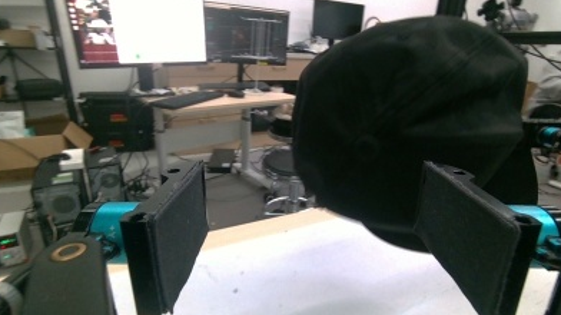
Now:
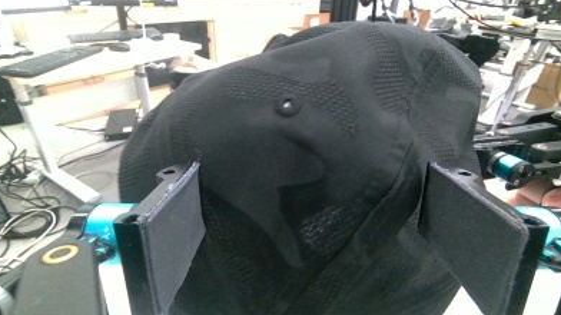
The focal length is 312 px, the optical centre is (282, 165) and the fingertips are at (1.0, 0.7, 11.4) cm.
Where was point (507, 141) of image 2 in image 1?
[554, 120]
